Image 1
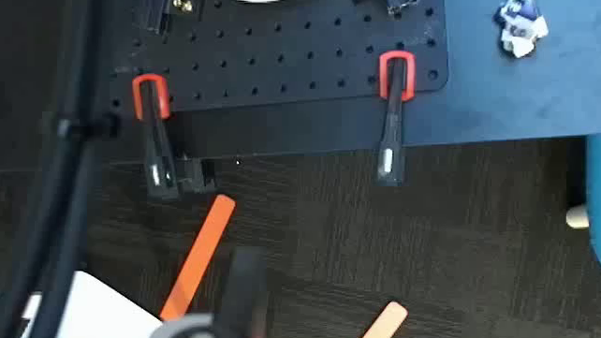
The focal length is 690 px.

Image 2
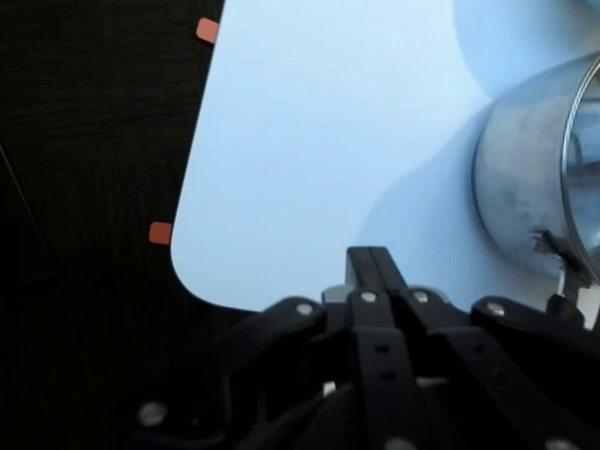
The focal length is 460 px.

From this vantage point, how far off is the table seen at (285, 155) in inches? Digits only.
12.3
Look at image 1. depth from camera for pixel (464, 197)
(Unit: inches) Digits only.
58.6
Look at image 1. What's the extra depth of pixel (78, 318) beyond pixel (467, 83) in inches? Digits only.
10.0
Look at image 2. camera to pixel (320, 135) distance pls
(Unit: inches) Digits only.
12.6
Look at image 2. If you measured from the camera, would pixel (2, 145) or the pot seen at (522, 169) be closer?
pot seen at (522, 169)
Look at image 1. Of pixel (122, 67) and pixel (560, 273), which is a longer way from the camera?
pixel (560, 273)
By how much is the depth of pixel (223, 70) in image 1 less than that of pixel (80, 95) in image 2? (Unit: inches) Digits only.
16.0
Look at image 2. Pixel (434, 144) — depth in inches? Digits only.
13.7
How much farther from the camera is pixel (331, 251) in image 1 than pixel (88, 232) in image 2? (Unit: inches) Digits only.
21.4
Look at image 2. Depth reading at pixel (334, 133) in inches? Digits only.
12.7
